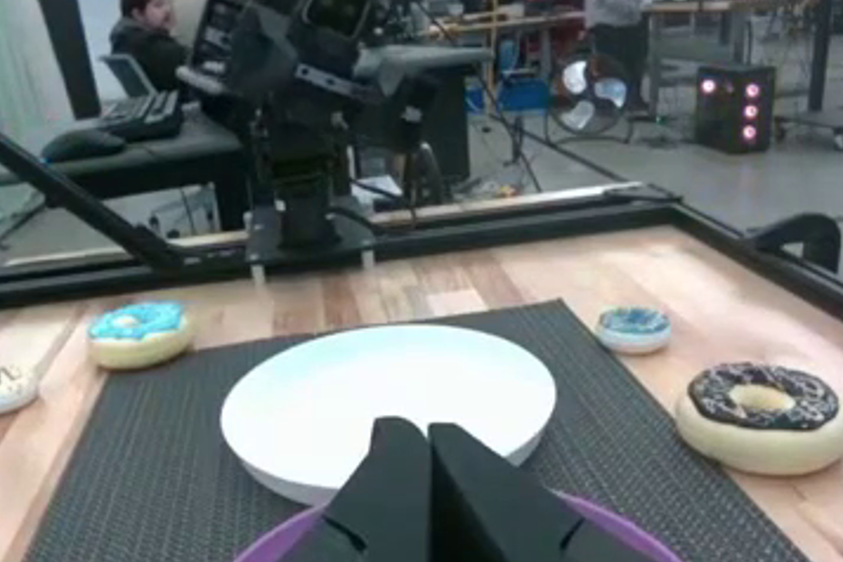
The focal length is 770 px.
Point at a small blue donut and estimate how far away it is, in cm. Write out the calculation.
Pixel: (138, 322)
Endpoints: (95, 321), (183, 321)
Apparent size = 183 − 95 = 88 px
Real size ≈ 7.1 cm
Depth = focal length × real size ÷ apparent size = 770 × 7.1 ÷ 88 = 62.1 cm
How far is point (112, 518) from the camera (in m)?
0.41
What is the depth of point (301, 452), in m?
0.44
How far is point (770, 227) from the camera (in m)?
0.64
